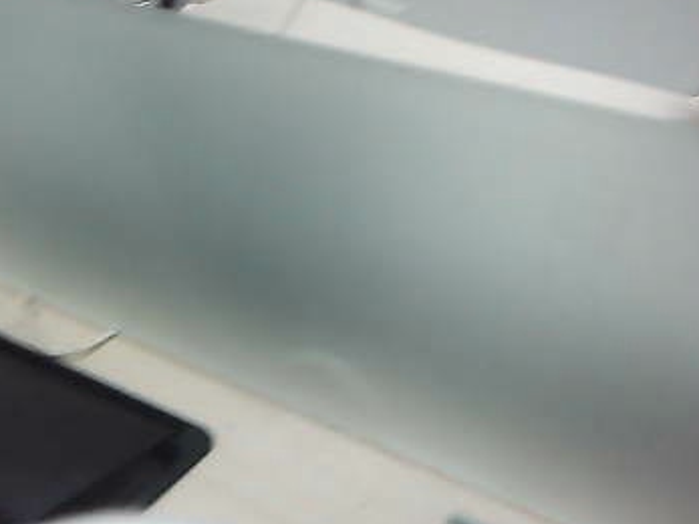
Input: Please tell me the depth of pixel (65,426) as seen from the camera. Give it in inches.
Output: Depth: 14.9 inches.
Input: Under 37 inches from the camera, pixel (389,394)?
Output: Yes
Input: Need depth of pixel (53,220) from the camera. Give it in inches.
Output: I'd say 17.4 inches.
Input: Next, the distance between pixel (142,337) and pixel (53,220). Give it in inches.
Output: Around 2.8 inches.
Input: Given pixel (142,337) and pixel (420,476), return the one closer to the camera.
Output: Pixel (420,476), by the look of it.
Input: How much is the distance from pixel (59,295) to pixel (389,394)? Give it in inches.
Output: They're about 7.5 inches apart.
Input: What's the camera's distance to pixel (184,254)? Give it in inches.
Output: It's about 16.1 inches away.
